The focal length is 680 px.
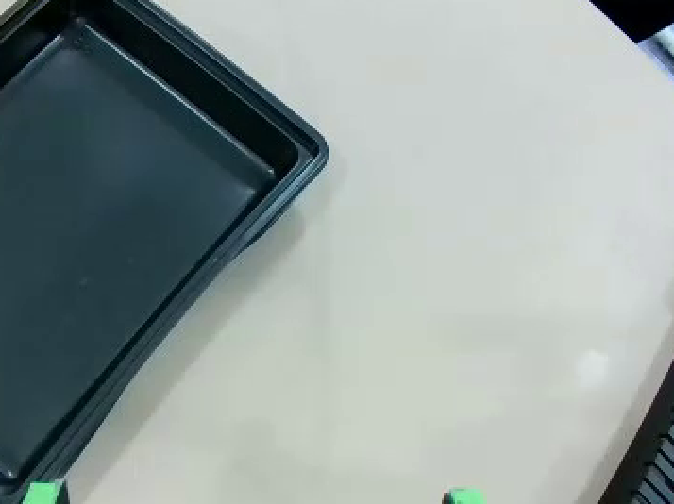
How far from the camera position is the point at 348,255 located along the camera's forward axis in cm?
28.5

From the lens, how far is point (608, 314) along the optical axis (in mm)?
318

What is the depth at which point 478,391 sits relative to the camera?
0.29 metres

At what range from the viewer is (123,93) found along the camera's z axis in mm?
273

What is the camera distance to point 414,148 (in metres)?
0.31

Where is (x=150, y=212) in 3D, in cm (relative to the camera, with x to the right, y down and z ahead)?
(-7.5, -1.7, 26.4)

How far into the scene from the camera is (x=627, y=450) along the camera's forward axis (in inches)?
11.97

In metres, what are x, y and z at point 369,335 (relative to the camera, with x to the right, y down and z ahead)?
(0.014, 0.034, 0.279)

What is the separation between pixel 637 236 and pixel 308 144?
188mm

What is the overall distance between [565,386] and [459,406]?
0.06 m

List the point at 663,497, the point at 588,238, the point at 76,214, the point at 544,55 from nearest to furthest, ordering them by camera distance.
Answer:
the point at 76,214
the point at 663,497
the point at 588,238
the point at 544,55

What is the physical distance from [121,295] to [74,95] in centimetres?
9.0

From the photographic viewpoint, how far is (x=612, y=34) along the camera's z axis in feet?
1.21

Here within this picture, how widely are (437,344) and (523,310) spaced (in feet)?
0.16

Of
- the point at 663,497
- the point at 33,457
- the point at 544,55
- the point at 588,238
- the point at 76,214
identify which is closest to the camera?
the point at 33,457

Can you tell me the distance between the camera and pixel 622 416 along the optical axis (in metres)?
0.31

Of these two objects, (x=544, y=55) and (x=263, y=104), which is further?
(x=544, y=55)

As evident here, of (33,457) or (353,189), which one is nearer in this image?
(33,457)

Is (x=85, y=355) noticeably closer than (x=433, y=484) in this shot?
Yes

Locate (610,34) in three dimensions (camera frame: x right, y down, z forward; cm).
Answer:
(16.5, -13.0, 36.8)

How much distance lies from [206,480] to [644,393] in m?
0.22

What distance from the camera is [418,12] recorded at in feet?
1.08

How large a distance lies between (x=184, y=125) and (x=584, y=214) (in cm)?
19.9
